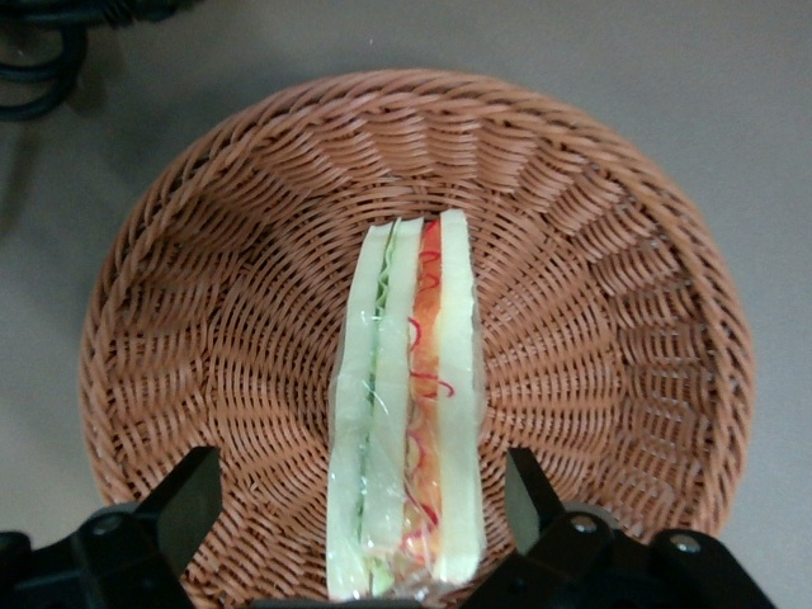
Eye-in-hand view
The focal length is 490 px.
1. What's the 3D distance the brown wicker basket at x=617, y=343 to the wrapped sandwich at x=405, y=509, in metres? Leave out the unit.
0.147
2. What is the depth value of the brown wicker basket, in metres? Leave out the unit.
0.249
